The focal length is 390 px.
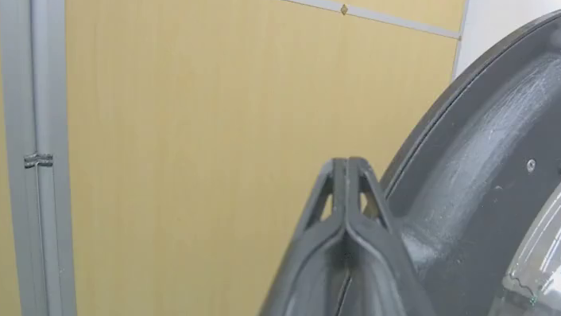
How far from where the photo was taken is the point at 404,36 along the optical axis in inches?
38.61

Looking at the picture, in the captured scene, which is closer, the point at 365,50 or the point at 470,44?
the point at 365,50

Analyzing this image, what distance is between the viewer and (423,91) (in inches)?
42.16

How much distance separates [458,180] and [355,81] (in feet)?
2.431

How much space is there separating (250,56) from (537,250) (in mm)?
618

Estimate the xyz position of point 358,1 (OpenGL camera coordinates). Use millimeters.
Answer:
(173, 353, -856)

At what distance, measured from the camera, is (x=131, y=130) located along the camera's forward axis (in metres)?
0.652

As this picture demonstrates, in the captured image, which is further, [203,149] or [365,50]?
[365,50]

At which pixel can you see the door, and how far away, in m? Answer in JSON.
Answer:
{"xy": [483, 133], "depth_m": 0.205}

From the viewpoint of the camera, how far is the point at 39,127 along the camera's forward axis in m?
0.569

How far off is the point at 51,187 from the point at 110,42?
8.61 inches

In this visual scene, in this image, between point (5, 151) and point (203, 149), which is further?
point (203, 149)

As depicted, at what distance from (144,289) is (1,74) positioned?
1.318ft

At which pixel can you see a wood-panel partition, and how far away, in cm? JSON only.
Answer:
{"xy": [167, 150], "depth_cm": 69.3}

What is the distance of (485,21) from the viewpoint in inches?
42.93

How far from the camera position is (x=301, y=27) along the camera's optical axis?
79.4 centimetres

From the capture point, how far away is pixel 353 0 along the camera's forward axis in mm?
848

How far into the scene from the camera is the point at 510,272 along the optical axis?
215mm

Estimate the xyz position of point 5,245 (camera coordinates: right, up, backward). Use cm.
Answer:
(-36.4, -11.7, -58.6)
